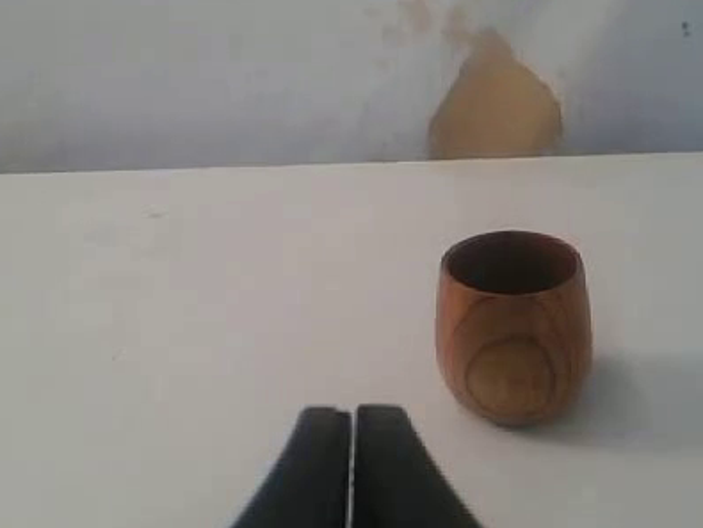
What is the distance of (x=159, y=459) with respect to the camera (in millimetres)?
427

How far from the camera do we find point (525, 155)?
768 mm

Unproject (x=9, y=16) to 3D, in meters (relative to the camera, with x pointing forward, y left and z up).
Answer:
(0.762, 0.301, 0.218)

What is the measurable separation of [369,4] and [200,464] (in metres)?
0.443

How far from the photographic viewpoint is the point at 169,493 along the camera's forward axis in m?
0.406

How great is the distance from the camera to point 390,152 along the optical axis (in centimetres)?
78.6

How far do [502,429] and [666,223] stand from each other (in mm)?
257

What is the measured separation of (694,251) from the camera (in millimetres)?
571

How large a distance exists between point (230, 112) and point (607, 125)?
1.085 feet

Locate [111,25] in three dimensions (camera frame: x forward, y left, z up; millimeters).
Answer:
(757, 210, 209)

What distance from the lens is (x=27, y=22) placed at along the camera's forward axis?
762 mm

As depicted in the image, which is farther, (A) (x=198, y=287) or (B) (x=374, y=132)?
(B) (x=374, y=132)

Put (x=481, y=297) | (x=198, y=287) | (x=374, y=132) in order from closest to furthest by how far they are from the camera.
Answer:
(x=481, y=297) < (x=198, y=287) < (x=374, y=132)

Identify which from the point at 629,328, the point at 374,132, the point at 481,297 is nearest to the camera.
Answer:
the point at 481,297

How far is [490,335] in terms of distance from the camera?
397 millimetres

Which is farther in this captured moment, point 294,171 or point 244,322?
point 294,171

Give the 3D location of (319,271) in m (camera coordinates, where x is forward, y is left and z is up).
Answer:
(0.587, 0.022, -0.005)

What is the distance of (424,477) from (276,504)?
0.016 m

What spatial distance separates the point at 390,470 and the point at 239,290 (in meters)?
0.479

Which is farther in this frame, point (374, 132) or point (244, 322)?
point (374, 132)

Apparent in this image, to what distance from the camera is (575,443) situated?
0.415 m

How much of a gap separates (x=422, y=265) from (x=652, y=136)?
0.937 feet

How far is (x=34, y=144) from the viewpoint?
0.826 m
